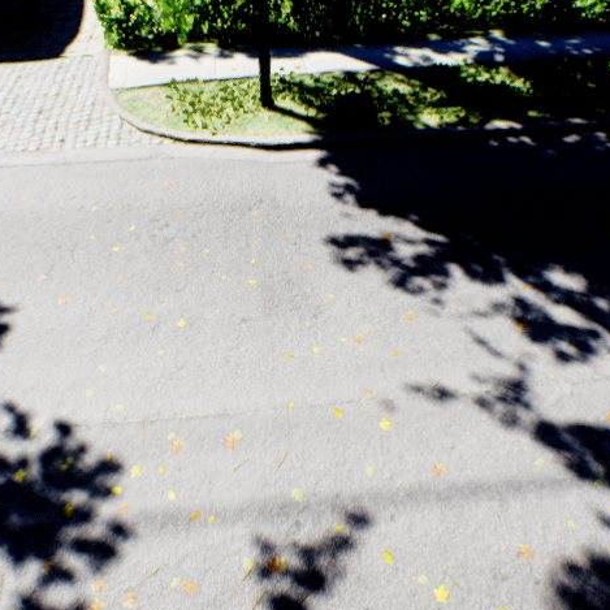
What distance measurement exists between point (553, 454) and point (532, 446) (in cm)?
18

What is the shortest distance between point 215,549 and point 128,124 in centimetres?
665

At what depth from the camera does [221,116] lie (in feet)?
23.0

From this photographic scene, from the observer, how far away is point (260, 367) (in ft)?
14.2

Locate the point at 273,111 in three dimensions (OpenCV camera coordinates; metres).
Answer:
(-0.56, -3.22, 7.25)

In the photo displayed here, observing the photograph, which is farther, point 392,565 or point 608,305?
point 608,305

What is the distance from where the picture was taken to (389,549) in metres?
3.37

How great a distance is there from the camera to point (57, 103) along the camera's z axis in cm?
728

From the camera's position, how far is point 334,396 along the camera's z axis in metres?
4.19

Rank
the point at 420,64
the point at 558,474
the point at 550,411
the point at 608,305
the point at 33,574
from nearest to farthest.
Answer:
1. the point at 33,574
2. the point at 558,474
3. the point at 550,411
4. the point at 608,305
5. the point at 420,64

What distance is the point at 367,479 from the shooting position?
3.71m

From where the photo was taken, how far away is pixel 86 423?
384 cm

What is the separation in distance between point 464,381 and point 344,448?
4.84 feet

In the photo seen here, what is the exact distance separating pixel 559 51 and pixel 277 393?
9.06m

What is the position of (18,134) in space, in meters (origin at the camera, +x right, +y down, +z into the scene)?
(-4.70, -2.77, 6.69)

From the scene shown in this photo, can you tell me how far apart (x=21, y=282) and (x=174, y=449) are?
298 centimetres

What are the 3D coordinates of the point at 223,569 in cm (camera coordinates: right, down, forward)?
(-67, 215, 319)

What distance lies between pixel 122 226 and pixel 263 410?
328 centimetres

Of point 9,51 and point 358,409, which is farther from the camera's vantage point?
point 9,51

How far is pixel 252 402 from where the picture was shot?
409cm

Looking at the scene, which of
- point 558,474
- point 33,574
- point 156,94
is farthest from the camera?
point 156,94

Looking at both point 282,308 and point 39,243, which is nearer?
point 282,308

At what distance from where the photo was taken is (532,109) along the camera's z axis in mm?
7512
